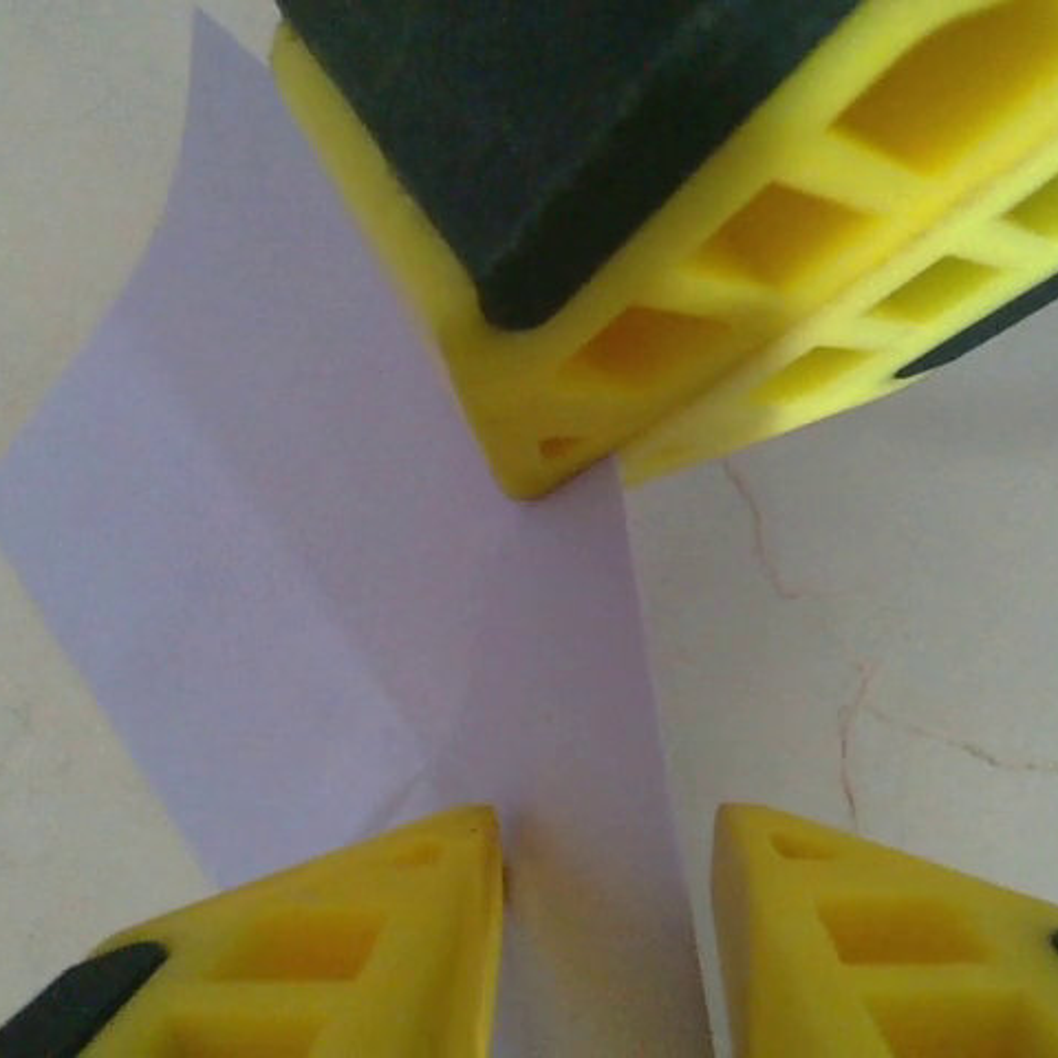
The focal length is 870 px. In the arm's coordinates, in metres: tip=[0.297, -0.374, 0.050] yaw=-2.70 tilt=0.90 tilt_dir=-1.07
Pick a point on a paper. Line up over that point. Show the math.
Paper: pixel (258, 530)
Going straight down, the gripper lands at: (613, 858)
Error right in the image ~ -0.062 m
Error up in the image ~ 0.056 m
Image right, in the arm's axes = (cos(yaw), sin(yaw)) = (cos(-2.70), sin(-2.70)) = (-0.904, -0.427)
Image up, in the arm's axes = (-sin(yaw), cos(yaw)) = (0.427, -0.904)
Move = error right * image right + error up * image up = -0.062 * (-0.904, -0.427) + 0.056 * (0.427, -0.904) = (0.080, -0.024) m
New position = tip + move = (0.297, -0.374) + (0.080, -0.024) = (0.377, -0.398) m
Distance to move = sqrt(0.080**2 + (-0.024)**2) = 0.084 m
Lined up before moving (within 0.02 m)? 0.084 >= 0.02, so no
